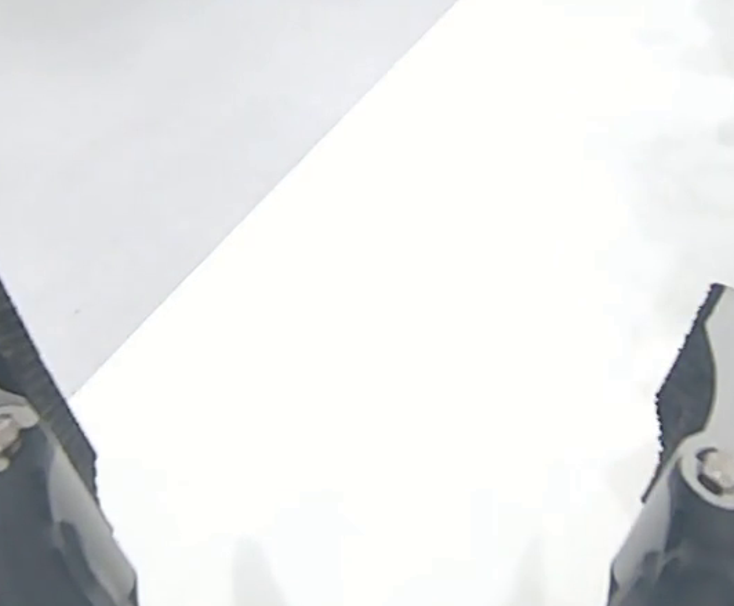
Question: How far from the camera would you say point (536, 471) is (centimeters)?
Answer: 30.8 centimeters

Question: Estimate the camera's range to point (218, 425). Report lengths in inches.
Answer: 12.4 inches

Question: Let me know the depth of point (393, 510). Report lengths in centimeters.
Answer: 29.5 centimeters

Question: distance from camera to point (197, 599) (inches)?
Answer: 10.6 inches

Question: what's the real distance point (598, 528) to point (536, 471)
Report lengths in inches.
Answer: 1.4 inches

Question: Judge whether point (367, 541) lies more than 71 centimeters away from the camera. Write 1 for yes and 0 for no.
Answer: 0

